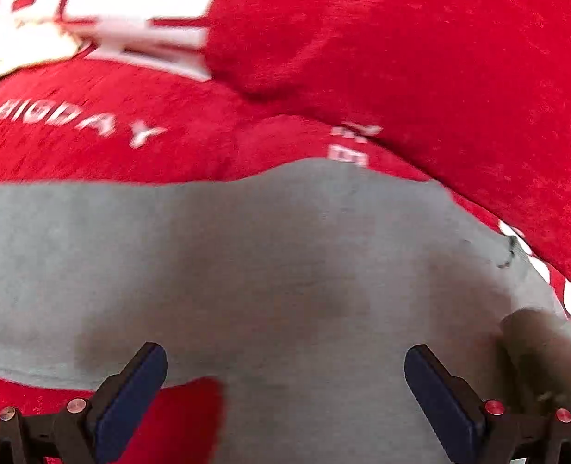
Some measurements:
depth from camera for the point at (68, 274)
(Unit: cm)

12.7

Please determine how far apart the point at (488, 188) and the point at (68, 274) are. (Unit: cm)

37.4

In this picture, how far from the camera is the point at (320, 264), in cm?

18.5

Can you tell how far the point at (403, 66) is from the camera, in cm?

19.9

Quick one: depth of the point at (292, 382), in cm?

13.9

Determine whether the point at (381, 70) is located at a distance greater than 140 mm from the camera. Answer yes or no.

Yes.

